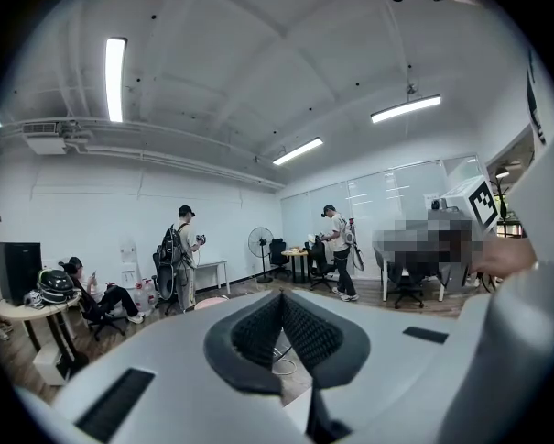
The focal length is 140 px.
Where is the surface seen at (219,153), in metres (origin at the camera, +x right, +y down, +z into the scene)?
(-1.450, -1.719, 3.137)

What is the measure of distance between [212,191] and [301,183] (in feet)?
7.824

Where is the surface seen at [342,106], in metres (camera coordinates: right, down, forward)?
(1.235, -2.218, 2.053)

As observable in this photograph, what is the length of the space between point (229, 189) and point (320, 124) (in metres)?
2.697

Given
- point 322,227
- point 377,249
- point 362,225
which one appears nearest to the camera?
point 377,249

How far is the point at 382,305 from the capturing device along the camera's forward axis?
5.032 feet

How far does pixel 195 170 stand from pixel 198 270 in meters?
2.135

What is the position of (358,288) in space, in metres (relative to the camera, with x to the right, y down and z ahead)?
(1.550, 1.267, 2.246)

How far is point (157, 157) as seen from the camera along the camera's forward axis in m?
1.900

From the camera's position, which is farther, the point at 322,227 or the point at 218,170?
the point at 322,227

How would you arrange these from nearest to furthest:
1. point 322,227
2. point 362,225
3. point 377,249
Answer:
point 377,249, point 362,225, point 322,227

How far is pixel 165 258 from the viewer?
147.5 centimetres

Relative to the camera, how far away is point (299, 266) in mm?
3562

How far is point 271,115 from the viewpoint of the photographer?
8.328ft

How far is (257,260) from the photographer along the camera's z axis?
3.708 metres

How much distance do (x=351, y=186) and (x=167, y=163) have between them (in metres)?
3.923

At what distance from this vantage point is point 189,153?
8.615 ft

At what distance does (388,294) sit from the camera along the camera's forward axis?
1.736 meters

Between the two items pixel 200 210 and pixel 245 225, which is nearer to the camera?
pixel 200 210

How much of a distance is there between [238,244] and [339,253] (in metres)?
2.384

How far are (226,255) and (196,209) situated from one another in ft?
4.132

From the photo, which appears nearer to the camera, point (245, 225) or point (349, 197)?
point (349, 197)

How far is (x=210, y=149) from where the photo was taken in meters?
2.966
